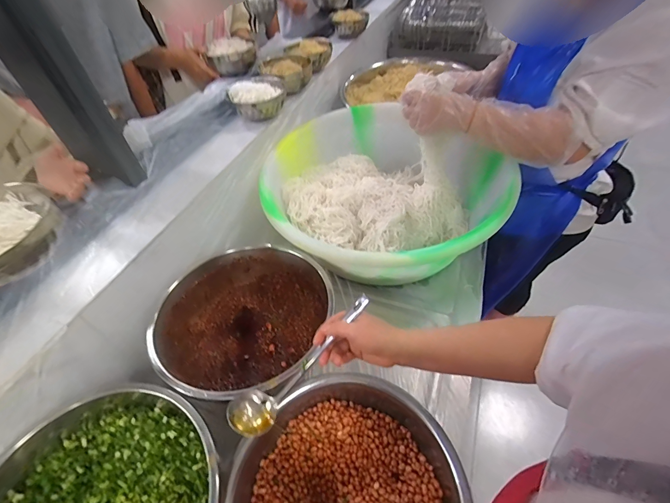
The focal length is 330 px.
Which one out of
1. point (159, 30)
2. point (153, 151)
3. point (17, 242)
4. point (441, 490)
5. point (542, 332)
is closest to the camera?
point (542, 332)

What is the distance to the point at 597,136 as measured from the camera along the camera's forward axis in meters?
0.621

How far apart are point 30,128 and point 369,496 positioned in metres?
0.967

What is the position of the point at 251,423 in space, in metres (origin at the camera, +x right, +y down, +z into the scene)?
(-0.109, 0.224, 0.432)

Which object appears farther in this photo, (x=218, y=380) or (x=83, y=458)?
(x=218, y=380)

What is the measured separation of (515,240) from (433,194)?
1.042 ft

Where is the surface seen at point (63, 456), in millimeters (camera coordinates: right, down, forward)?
(-435, 328, 533)

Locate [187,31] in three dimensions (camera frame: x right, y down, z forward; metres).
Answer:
(-0.475, -0.707, 1.072)

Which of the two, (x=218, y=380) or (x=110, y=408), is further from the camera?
(x=218, y=380)

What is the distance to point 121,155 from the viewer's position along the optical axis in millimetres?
697

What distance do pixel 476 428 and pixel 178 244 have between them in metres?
1.225

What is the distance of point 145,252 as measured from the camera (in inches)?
25.64

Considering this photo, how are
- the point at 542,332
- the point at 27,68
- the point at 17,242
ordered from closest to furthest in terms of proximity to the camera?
the point at 542,332 < the point at 17,242 < the point at 27,68

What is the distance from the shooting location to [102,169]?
28.78 inches

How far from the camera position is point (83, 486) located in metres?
0.510

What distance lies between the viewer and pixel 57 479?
514mm

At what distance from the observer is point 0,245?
43.6 centimetres

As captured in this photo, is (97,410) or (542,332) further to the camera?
(97,410)

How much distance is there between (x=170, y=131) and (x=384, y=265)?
0.655m

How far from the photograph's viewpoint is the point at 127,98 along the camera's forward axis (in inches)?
38.20

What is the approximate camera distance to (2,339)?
518mm

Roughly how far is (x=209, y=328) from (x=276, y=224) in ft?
0.912

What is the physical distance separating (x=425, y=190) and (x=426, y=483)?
0.651 m
